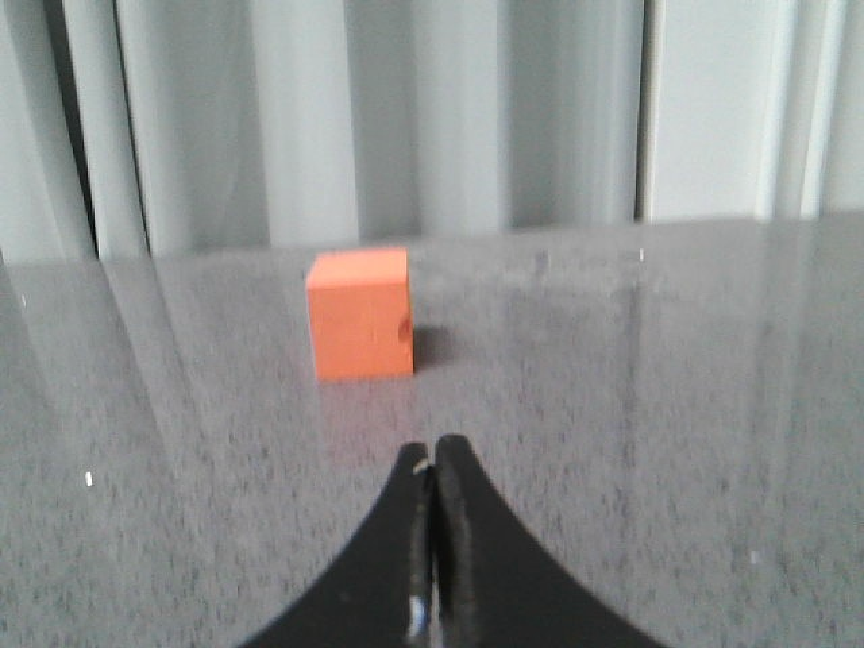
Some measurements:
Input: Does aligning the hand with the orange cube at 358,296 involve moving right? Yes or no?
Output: No
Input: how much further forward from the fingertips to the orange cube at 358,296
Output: 10.8 in
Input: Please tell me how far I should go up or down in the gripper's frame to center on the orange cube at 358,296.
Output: Down 2.4 in
